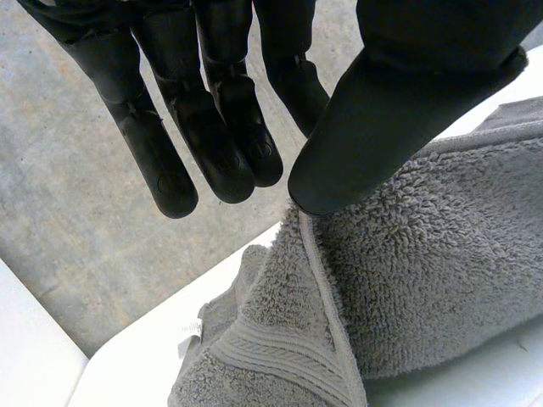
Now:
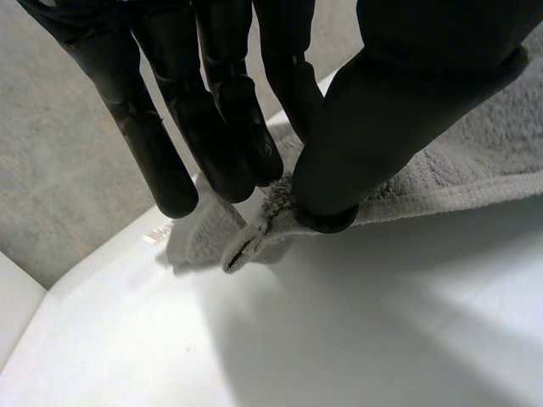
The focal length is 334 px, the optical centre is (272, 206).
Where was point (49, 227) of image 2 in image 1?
[97, 299]
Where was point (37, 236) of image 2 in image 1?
[86, 306]
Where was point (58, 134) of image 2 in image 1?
[116, 217]
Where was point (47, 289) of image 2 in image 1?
[88, 357]
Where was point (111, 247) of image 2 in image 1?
[150, 322]
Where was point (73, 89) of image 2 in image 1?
[133, 180]
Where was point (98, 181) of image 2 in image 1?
[144, 258]
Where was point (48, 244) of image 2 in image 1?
[94, 314]
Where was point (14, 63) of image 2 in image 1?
[90, 160]
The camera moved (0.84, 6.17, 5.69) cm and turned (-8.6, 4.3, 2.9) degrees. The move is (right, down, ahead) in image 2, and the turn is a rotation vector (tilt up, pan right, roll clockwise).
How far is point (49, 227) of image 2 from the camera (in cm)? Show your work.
In image 1: (97, 299)
Lens distortion: small
Corrected for the turn = (97, 299) rotated by (8.6, -4.3, -2.9) degrees = (74, 259)
Shift in y = 259 - 227 = 32 px
Pixels from centre = 259 - 206 = 53 px
Depth = (focal length × move down - pixels from centre × move ahead) / shift = (334 × 6.17 - 53 × 5.69) / 32 = (2060.78 - 301.57) / 32 = 1759.21 / 32 = 55.0 cm
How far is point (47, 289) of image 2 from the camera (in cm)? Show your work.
In image 1: (88, 357)
Lens distortion: small
Corrected for the turn = (88, 357) rotated by (8.6, -4.3, -2.9) degrees = (72, 315)
Shift in y = 315 - 289 = 26 px
Pixels from centre = 315 - 206 = 109 px
Depth = (focal length × move down - pixels from centre × move ahead) / shift = (334 × 6.17 - 109 × 5.69) / 26 = (2060.78 - 620.21) / 26 = 1440.57 / 26 = 55.4 cm
